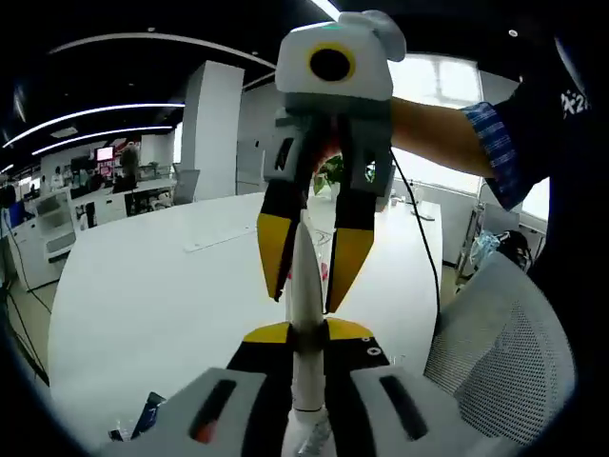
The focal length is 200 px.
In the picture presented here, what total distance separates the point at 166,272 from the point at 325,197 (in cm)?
112.2

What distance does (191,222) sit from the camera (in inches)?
27.18

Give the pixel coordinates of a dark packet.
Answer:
(144, 419)

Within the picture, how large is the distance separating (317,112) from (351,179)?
6.2 centimetres

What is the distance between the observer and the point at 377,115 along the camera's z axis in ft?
0.39

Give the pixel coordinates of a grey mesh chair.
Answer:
(495, 352)

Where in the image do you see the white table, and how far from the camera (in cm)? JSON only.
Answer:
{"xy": [161, 286], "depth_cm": 32.0}

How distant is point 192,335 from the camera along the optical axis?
0.23 meters

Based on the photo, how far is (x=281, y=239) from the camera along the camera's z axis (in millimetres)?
111

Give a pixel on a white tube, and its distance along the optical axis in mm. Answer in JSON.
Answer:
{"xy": [304, 286], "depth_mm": 106}

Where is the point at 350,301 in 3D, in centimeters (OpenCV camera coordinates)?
(7.9, 13.4, 35.1)

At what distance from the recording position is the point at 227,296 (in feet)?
1.09

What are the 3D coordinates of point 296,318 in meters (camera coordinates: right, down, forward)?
(-0.006, 0.049, 0.102)

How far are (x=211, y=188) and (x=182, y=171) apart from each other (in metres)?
0.88

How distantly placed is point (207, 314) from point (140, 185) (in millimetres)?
2605

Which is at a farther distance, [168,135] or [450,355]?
[168,135]

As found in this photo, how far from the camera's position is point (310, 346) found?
0.316 feet

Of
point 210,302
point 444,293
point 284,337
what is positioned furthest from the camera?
point 444,293

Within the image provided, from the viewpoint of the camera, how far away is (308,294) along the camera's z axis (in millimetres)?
104

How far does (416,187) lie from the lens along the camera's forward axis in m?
1.56

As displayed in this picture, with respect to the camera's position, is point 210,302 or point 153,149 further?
point 153,149
